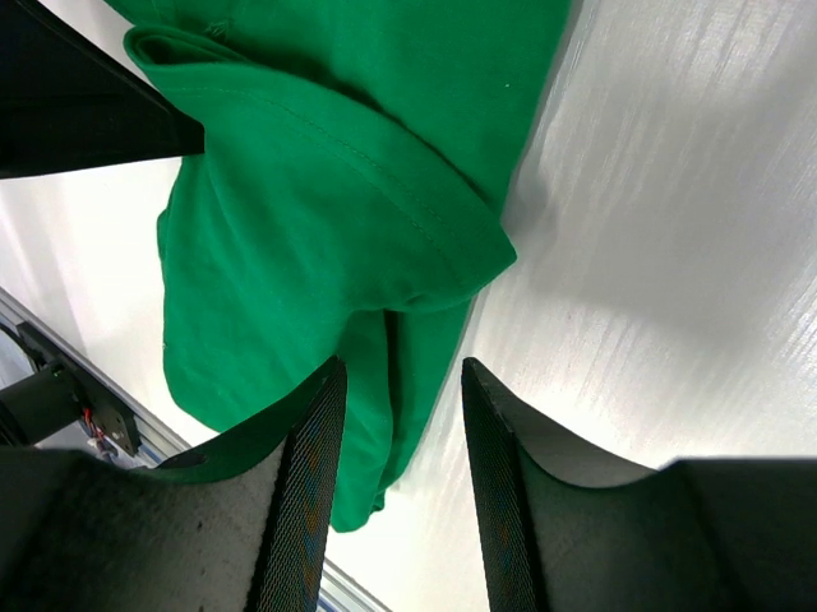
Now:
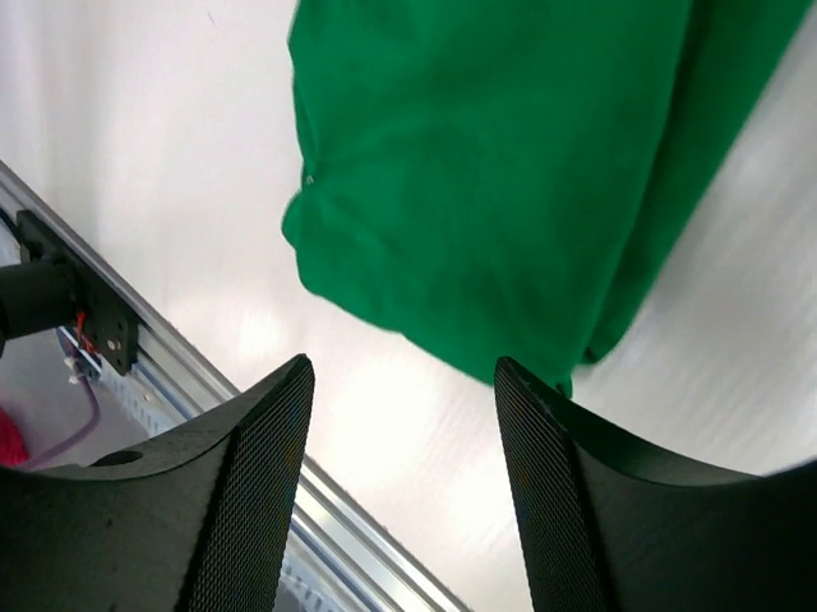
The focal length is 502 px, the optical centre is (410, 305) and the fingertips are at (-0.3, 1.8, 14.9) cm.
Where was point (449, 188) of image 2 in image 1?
[263, 361]
